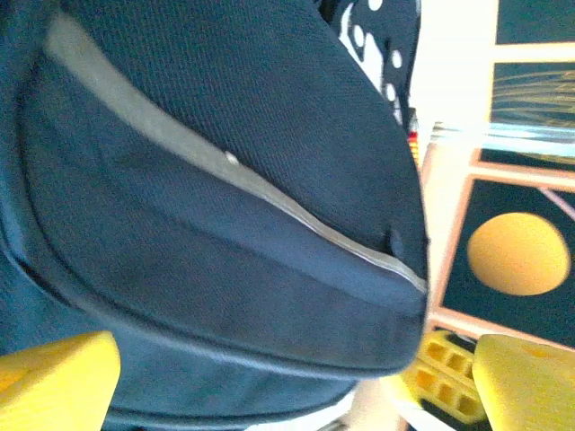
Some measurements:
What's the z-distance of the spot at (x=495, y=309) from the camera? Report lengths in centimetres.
73.8
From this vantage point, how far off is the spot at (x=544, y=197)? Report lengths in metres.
0.753
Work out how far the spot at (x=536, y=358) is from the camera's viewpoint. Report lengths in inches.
2.9
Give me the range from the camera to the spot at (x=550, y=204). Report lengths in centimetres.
74.5
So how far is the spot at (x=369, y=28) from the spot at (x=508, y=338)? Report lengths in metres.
0.234
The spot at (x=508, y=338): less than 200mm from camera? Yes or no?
Yes.
